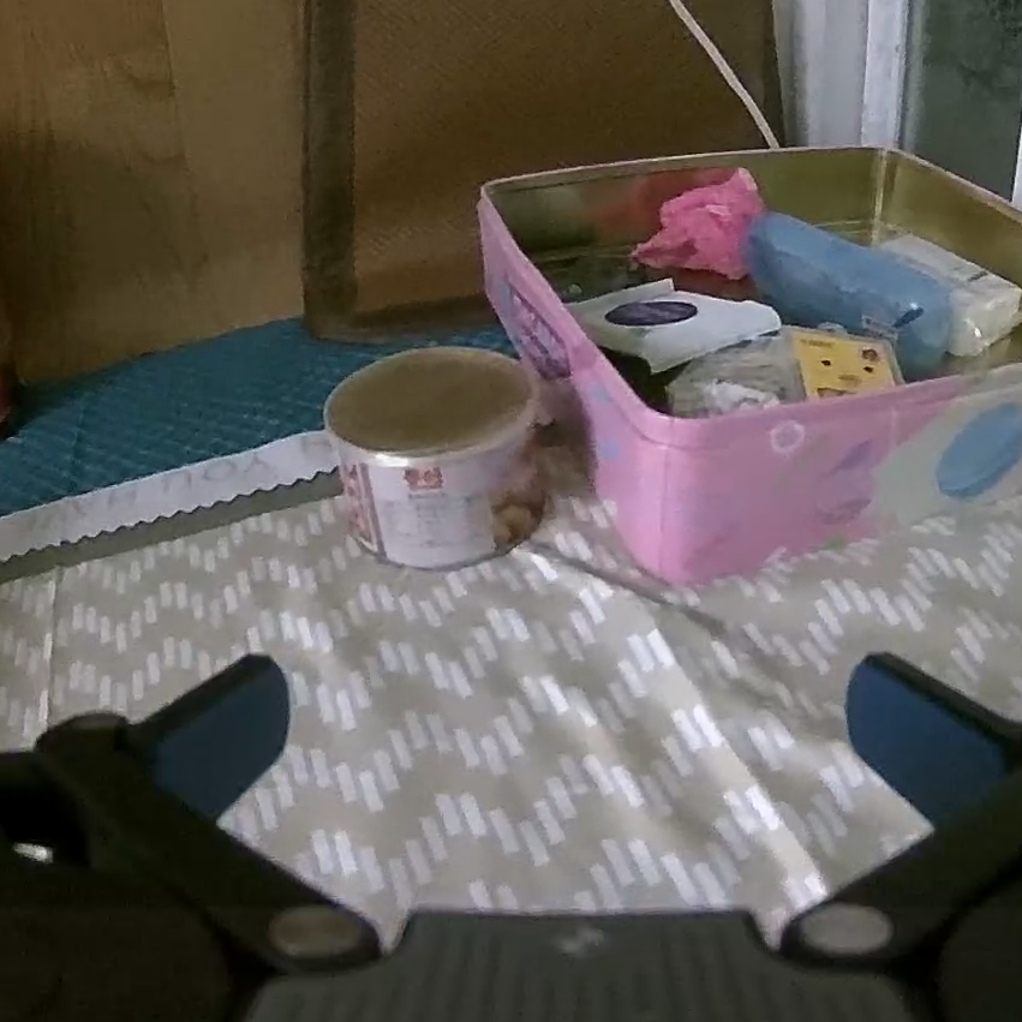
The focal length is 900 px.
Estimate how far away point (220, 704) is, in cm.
11.1
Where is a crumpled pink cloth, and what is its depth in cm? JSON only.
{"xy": [703, 225], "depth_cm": 53.3}
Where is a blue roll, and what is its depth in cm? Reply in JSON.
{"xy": [847, 285], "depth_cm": 45.0}
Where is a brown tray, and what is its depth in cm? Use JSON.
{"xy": [535, 111], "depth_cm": 58.8}
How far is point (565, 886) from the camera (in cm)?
23.0
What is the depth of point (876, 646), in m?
0.299
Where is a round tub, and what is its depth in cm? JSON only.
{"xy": [438, 459], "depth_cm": 31.5}
